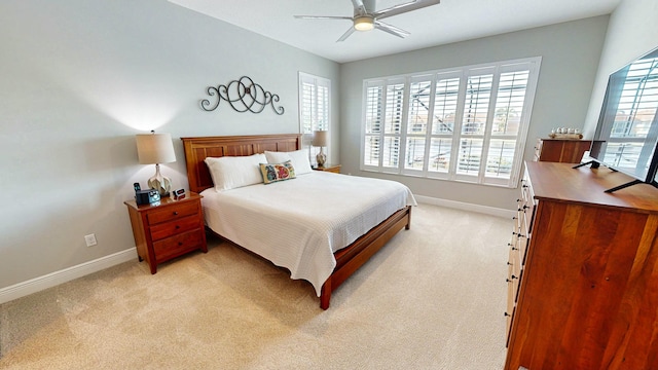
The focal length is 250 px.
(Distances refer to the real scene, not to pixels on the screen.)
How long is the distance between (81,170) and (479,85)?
4948 millimetres

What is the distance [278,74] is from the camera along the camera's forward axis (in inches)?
153

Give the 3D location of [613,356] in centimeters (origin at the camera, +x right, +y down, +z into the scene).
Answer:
(131, 79, 113)

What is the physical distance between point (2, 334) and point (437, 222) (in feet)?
14.2

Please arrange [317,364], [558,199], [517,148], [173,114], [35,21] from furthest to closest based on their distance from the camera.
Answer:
1. [517,148]
2. [173,114]
3. [35,21]
4. [317,364]
5. [558,199]

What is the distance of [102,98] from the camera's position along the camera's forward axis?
231 cm

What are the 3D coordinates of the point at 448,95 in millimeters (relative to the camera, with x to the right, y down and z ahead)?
(1932, -1451, 3971)

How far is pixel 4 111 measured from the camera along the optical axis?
6.19 feet

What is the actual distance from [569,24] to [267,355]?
15.7ft

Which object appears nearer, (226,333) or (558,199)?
(558,199)

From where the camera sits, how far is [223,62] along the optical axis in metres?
3.19

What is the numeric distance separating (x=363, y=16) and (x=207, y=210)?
2549 millimetres

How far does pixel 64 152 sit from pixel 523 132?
5.29 meters

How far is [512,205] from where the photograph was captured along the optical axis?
376 cm

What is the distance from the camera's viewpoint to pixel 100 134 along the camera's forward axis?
7.63 feet

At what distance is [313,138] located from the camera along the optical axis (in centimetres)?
458

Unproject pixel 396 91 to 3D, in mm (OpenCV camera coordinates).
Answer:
(1223, -1689, 4469)

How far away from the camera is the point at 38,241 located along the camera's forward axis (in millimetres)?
2133

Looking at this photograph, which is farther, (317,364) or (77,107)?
(77,107)

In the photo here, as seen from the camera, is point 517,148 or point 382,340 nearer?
point 382,340

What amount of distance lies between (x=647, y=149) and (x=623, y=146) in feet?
1.04

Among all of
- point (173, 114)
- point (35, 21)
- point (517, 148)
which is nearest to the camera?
point (35, 21)

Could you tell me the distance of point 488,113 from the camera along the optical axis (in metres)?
3.69
